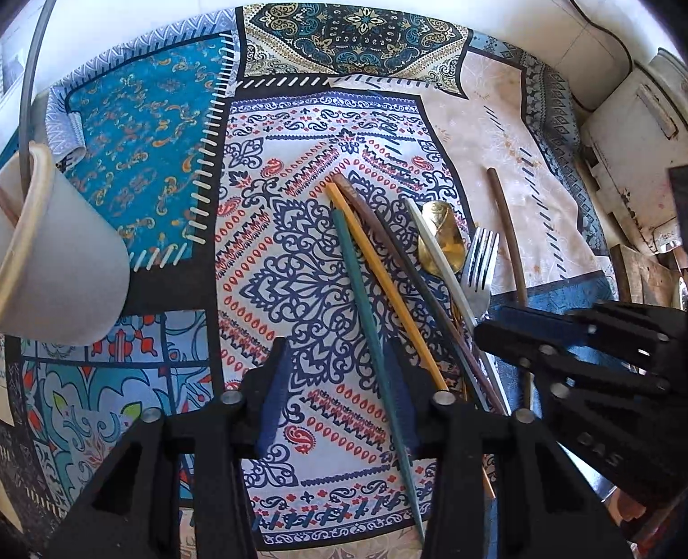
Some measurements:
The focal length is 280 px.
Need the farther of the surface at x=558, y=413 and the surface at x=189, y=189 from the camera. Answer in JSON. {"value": "surface at x=189, y=189"}
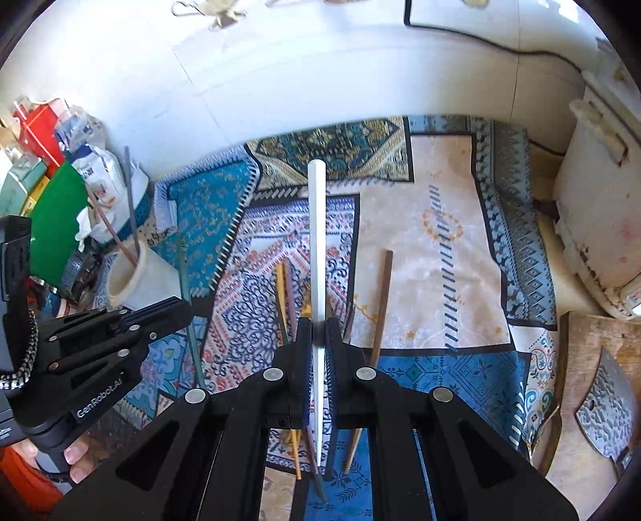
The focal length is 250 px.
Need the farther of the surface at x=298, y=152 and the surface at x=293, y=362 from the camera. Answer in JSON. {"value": "surface at x=298, y=152"}
